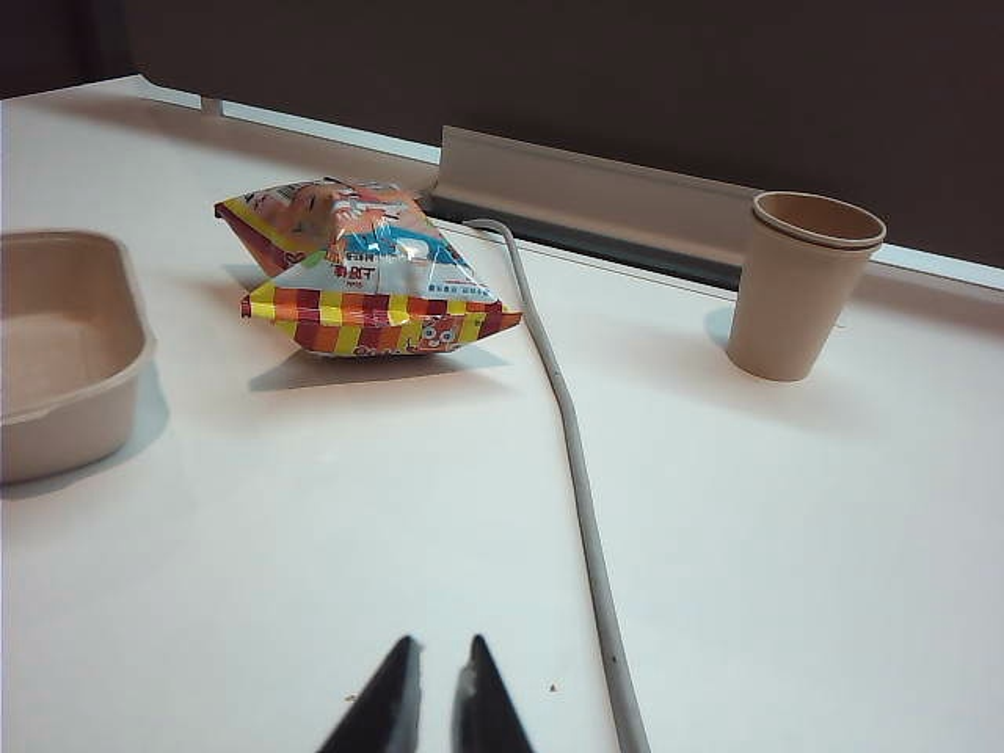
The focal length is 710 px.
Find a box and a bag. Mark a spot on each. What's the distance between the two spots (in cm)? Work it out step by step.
Box: pixel (63, 408), depth ≈ 28.4 cm
Bag: pixel (369, 275), depth ≈ 36.7 cm
Difference across the image ≈ 12.3 cm
Depth difference = 36.7 − 28.4 = 8.3 cm
Straight-line distance = √(difference across the image² + depth difference²) = √(12.3² + 8.3²) = 14.8 cm
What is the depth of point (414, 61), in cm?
69.1
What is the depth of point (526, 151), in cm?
65.8
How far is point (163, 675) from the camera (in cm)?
24.1
